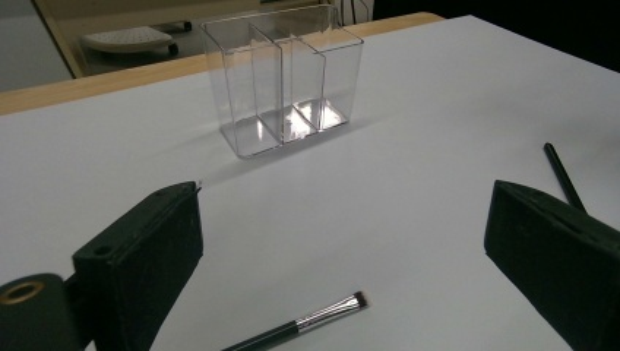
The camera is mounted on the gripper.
<question>What's the z-distance of point x=19, y=73 from the camera?</question>
<answer>approx. 109.5 cm</answer>
<question>Find which of point x=170, y=63 and point x=132, y=176 lies farther from the camera.</question>
<answer>point x=170, y=63</answer>
<question>whats closer to the camera point x=227, y=323 or point x=534, y=114</question>
<answer>point x=227, y=323</answer>
<question>Distance, point x=160, y=28 to point x=170, y=63?</question>
<answer>approx. 176.9 cm</answer>
<question>Camera distance of point x=237, y=73?</question>
<answer>approx. 23.2 cm</answer>
<question>I want to know how far point x=160, y=28 is from the camera.</question>
<answer>approx. 190.4 cm</answer>
<question>Estimate how far point x=227, y=323 lies from point x=19, y=73 in the physical scene.</question>
<answer>approx. 139.4 cm</answer>
